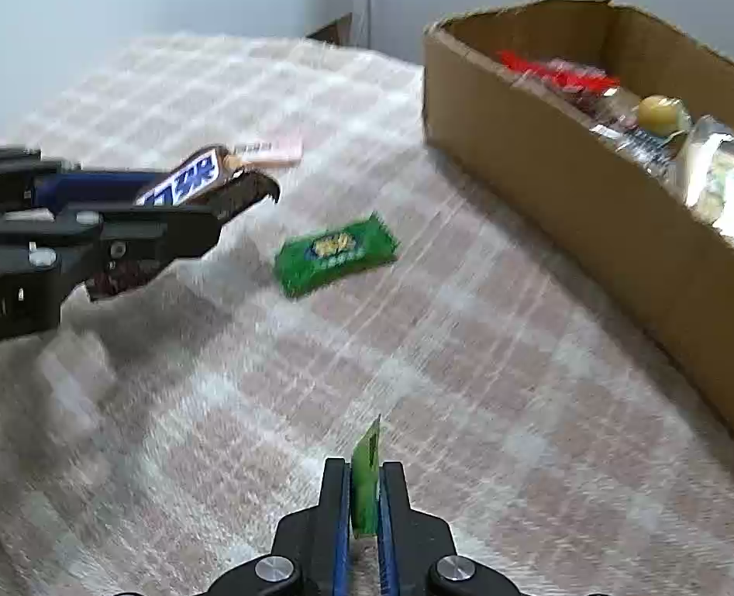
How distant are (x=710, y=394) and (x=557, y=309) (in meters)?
0.07

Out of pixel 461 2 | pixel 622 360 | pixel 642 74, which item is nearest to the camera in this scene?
pixel 622 360

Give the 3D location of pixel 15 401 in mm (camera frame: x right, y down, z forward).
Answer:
(-146, 38, 155)

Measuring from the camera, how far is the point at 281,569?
0.230ft

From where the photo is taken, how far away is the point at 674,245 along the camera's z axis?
0.13 meters

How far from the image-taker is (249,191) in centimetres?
16.1

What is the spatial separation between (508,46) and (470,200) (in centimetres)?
9.7

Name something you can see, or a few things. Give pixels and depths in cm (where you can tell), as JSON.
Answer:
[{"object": "dark green candy", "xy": [336, 250], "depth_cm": 18.7}, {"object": "light green candy", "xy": [366, 475]}]

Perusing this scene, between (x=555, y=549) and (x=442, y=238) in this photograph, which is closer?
(x=555, y=549)

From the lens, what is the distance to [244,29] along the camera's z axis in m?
0.55

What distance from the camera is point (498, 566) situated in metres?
0.12

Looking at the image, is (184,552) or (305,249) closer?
(184,552)

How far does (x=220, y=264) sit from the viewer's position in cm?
19.4

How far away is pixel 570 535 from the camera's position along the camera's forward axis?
0.12 metres

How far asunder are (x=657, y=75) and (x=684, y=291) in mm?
195

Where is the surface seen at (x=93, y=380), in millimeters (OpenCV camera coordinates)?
(-105, 29, 161)

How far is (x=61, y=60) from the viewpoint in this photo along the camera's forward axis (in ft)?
1.17

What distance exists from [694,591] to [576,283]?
0.12 metres
